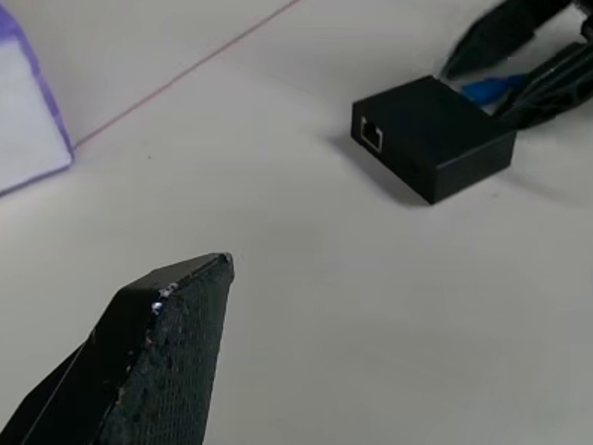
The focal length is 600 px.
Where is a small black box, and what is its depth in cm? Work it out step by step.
Pixel: (421, 128)
Edge pixels: (385, 93), (485, 178)
Span in pixels = sqrt((485 - 385)^2 + (178 - 93)^2) = 131 px
Actual span: about 5.7 cm
Distance from the camera = focal length * actual span / span in pixels = 600 * 5.7 / 131 = 26.1 cm
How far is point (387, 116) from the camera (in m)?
0.247
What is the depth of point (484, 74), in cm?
29.9
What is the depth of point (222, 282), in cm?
10.0
